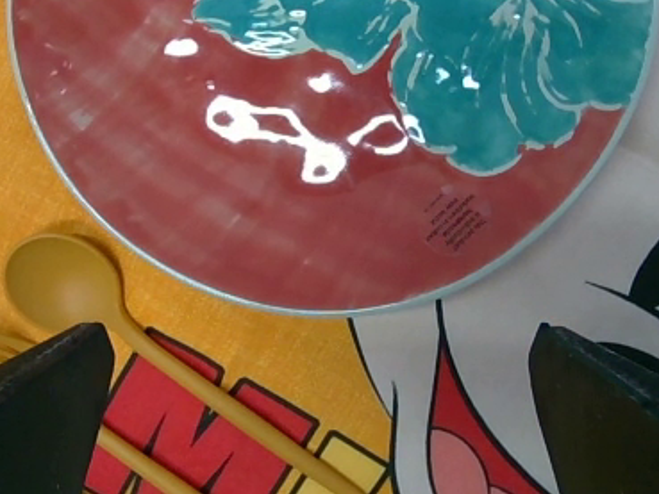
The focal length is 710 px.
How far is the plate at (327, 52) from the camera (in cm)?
23.6
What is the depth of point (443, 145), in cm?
24.1
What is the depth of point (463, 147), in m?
0.239
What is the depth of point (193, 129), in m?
0.252
